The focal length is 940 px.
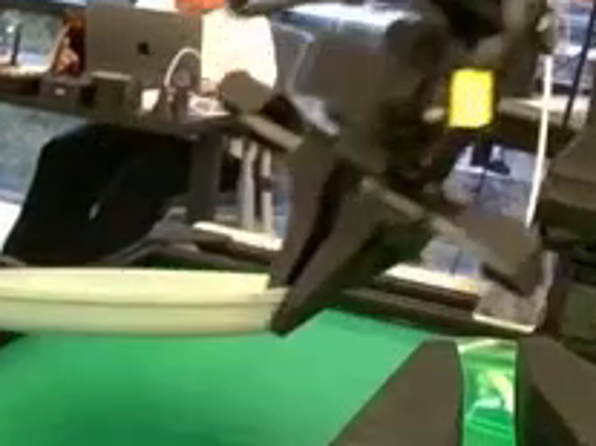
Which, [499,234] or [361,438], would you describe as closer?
[361,438]

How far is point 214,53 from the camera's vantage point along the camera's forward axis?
223.8cm

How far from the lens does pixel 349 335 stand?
70.1cm

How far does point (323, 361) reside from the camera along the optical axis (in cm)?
64.9

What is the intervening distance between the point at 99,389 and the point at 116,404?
0.023m

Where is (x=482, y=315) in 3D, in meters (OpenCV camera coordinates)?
(0.150, 0.074, 0.740)

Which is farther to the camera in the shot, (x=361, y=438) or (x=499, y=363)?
(x=499, y=363)

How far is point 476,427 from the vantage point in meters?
0.580

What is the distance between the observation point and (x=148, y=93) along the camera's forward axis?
2.153 m

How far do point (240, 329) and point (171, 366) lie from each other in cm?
19.5

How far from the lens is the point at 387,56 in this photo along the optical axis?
0.408 m

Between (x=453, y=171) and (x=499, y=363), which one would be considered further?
(x=499, y=363)

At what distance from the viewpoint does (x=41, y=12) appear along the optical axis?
350.9 cm

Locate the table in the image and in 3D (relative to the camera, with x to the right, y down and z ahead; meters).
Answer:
(99, 430), at (-0.108, 0.114, 0.528)

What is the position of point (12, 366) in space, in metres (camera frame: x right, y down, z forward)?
(-0.173, 0.088, 0.593)

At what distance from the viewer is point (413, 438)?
7.7cm

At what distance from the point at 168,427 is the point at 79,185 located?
1884 mm

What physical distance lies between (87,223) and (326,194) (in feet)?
6.423
